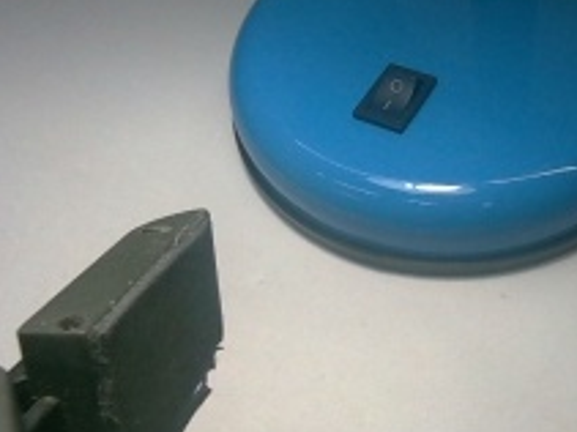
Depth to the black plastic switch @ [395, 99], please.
0.159 m
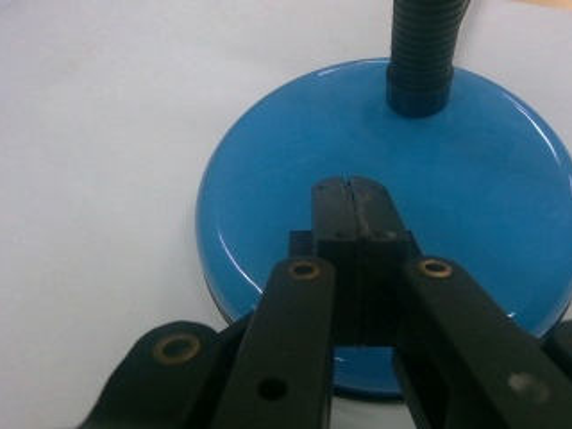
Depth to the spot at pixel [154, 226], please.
0.169 m
